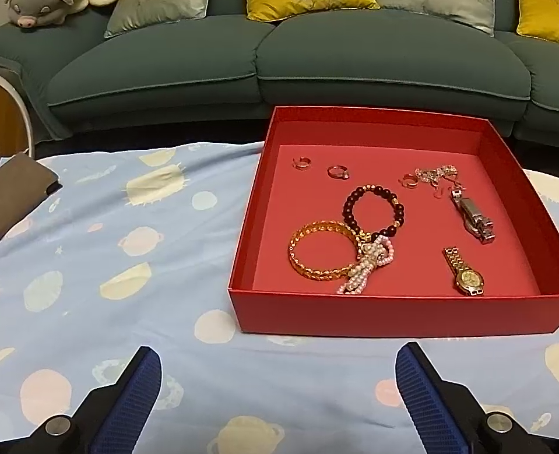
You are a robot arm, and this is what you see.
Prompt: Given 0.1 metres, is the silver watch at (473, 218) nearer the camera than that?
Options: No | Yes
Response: No

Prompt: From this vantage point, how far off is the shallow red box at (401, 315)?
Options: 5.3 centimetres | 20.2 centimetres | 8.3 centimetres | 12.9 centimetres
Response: 20.2 centimetres

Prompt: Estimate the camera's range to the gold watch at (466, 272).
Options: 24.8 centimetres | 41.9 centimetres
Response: 24.8 centimetres

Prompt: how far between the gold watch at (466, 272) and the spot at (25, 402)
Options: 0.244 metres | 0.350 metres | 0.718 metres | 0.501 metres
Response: 0.350 metres

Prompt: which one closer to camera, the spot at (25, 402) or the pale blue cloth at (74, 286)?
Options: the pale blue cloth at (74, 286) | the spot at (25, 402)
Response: the spot at (25, 402)

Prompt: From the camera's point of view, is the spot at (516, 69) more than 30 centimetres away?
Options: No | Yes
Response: Yes

